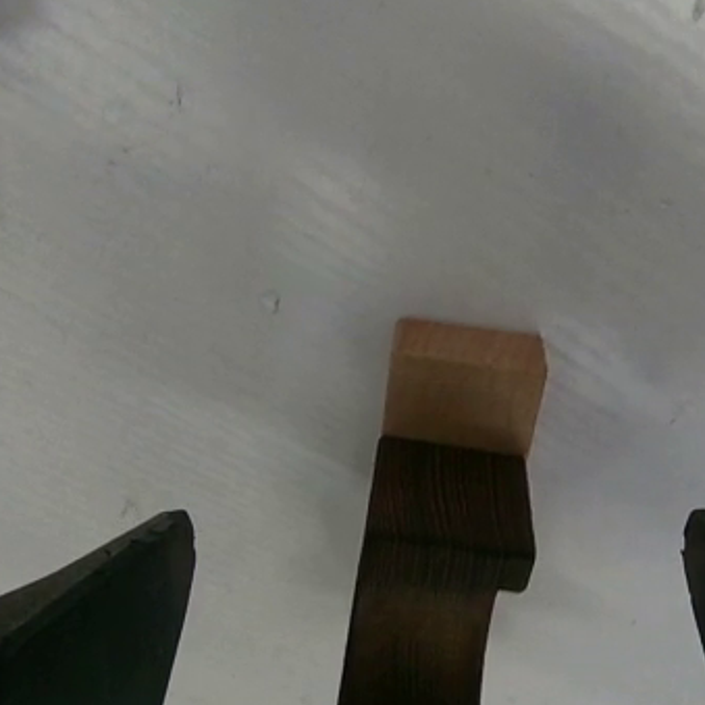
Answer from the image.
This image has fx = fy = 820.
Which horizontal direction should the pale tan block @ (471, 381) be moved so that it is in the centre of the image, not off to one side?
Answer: Left
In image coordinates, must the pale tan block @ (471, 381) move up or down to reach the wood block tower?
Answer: Down
